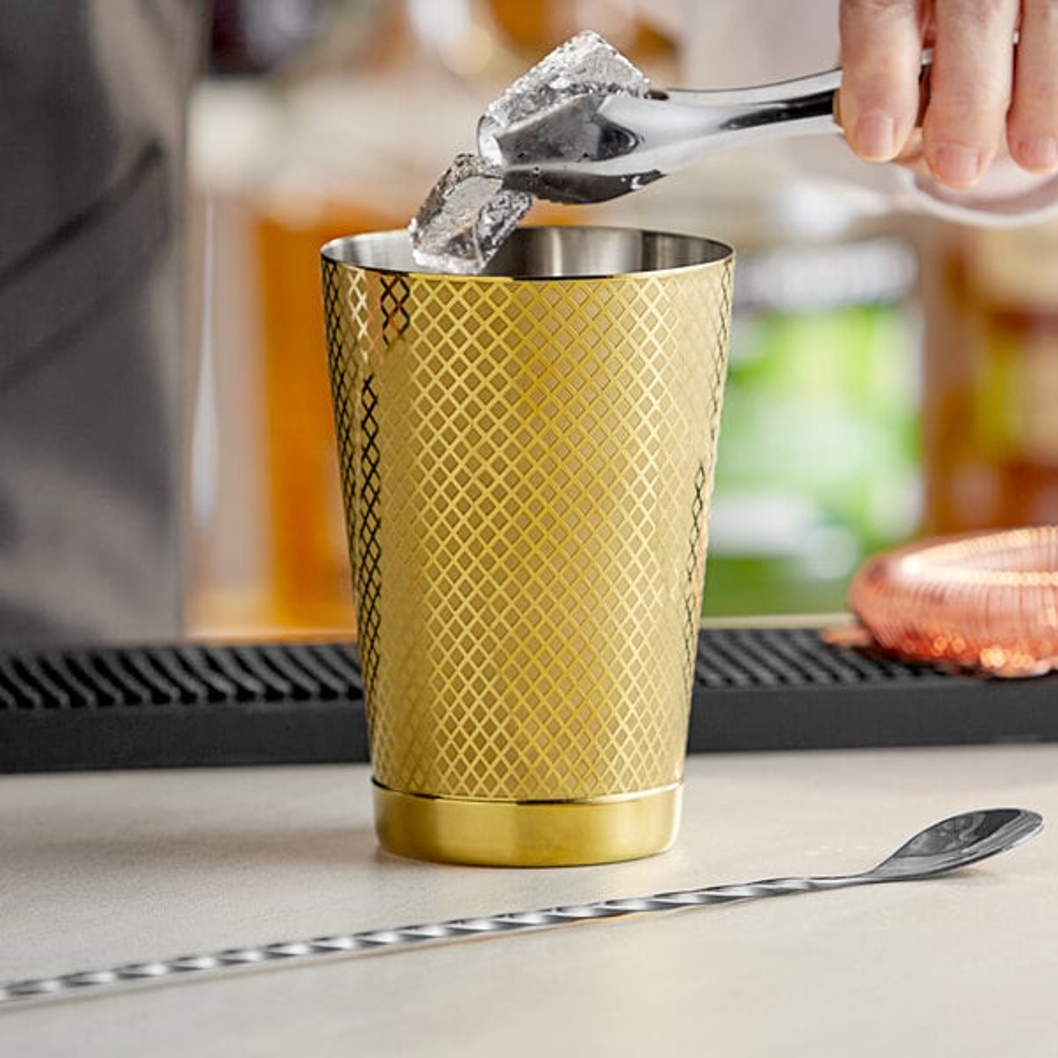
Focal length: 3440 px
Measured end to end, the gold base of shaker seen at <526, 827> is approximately 6.4 centimeters.
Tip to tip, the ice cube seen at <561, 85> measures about 3.4 centimeters.
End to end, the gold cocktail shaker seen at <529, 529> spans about 13.4 centimeters.
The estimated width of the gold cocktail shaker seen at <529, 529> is 7.5 centimeters.
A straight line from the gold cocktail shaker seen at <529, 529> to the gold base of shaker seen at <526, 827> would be 6.5 centimeters long.
